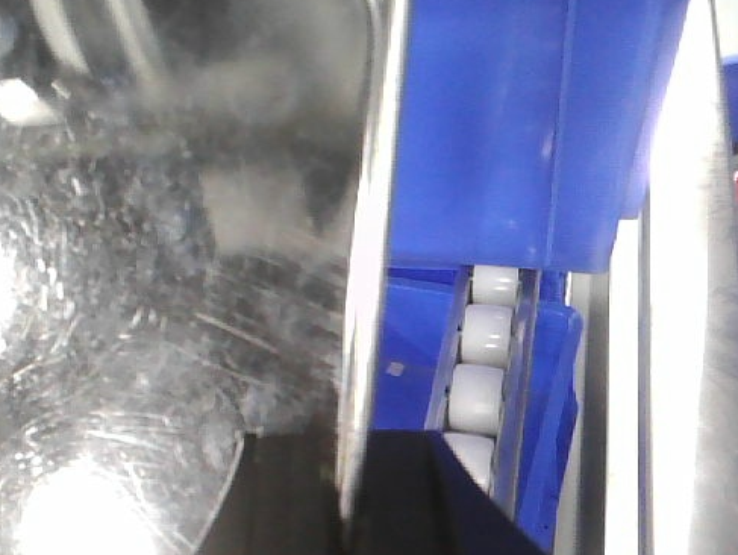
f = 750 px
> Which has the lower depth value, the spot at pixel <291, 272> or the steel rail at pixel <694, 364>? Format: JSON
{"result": "spot at pixel <291, 272>"}
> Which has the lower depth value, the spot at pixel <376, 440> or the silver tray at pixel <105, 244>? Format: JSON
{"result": "spot at pixel <376, 440>"}
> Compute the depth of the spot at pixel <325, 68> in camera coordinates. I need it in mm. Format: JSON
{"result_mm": 174}
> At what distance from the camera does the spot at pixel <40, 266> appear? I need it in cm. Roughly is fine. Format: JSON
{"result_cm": 18}
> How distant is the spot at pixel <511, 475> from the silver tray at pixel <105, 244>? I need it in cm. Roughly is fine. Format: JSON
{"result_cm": 25}
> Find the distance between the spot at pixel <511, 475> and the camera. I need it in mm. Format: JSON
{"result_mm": 359}
